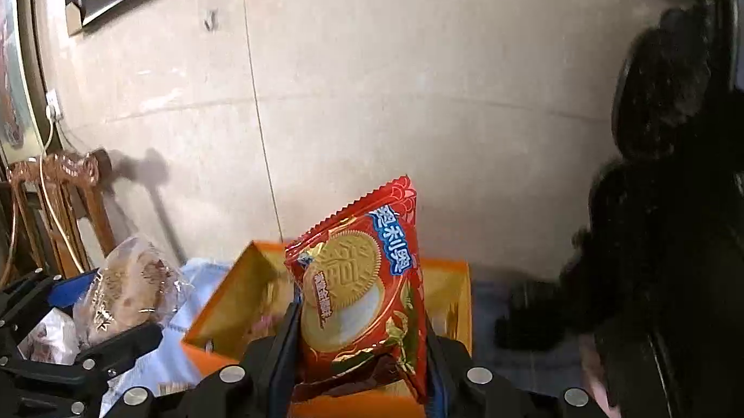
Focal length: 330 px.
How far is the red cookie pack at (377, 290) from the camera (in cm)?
11.0
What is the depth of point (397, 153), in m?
0.43
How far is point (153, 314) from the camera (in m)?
0.16
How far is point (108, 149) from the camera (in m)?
0.58
